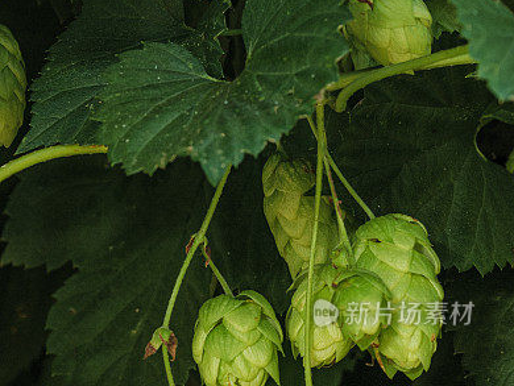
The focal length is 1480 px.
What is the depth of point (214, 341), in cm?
33.5
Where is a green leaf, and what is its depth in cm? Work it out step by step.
Position in the image: (241, 107)
Opposite edges: (110, 157), (342, 9)
Size in the image = √((342 - 110)² + (157 - 9)²) = 275 px
True size ≈ 5.9 cm
Depth = focal length × true size / size in the image = 1480 × 5.9 / 275 = 31.8 cm
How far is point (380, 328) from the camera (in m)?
0.329
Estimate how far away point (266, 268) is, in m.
0.396
